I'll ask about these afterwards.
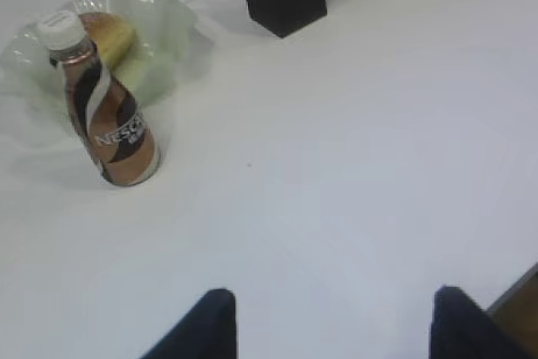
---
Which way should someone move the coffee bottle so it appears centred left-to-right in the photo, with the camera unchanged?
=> right
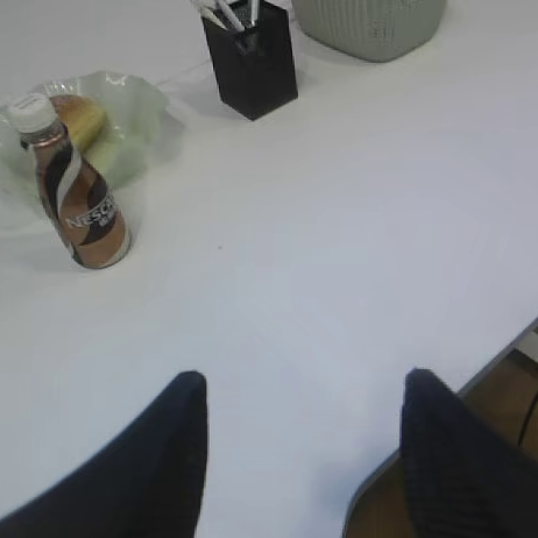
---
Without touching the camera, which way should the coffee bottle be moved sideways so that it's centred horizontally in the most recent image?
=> right
